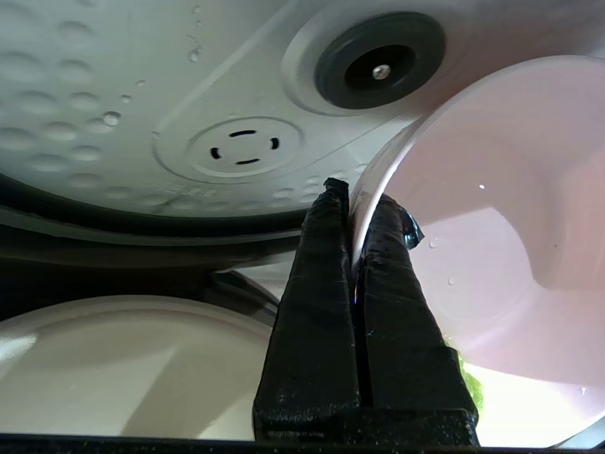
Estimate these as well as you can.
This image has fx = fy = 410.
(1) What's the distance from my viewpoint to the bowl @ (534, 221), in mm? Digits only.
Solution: 178
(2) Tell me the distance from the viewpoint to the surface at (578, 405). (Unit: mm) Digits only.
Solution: 165
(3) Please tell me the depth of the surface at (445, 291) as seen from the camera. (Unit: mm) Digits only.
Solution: 182
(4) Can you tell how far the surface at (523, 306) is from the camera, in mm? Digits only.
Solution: 186
